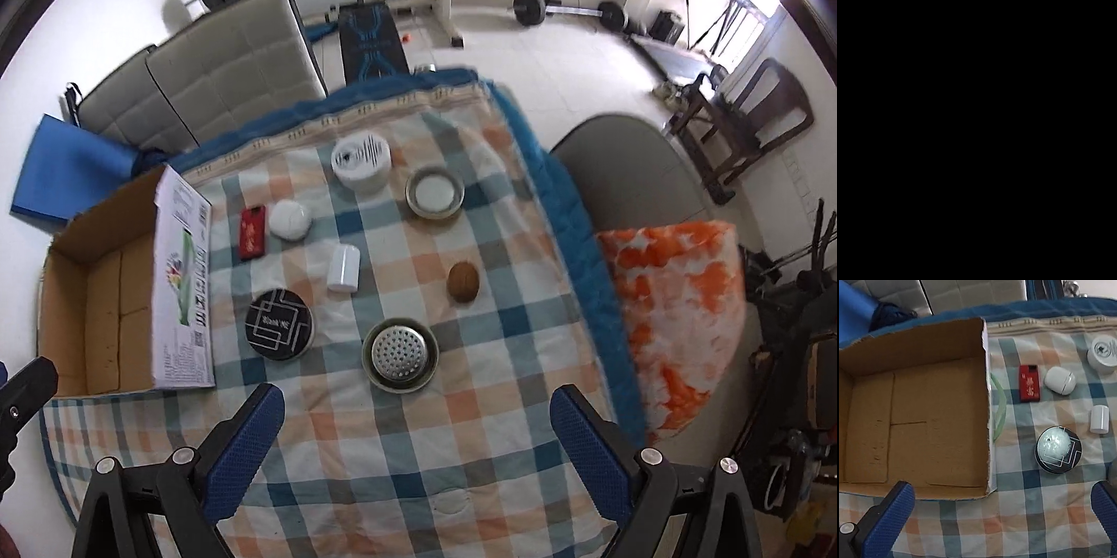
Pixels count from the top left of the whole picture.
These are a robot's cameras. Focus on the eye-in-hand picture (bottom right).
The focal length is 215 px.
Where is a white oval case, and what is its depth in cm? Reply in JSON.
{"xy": [1059, 380], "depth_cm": 36.5}
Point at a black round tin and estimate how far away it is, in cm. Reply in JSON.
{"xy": [1058, 449], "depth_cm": 33.0}
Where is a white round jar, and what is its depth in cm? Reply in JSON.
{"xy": [1105, 353], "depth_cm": 35.5}
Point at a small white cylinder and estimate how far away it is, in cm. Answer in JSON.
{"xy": [1100, 419], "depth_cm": 34.3}
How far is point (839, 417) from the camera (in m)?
0.360
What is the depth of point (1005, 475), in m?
0.343
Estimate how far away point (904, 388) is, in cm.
39.6
